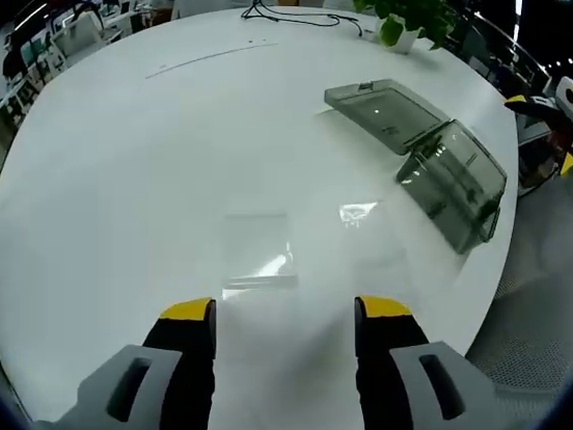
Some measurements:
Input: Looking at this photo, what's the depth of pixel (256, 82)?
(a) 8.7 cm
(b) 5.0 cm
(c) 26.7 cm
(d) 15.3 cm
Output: c
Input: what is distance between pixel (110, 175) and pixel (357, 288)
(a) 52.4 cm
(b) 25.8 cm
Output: b
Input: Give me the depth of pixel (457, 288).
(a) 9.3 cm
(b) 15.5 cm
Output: b
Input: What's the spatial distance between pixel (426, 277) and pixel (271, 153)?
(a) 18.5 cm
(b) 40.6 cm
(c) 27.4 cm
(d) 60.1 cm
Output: a
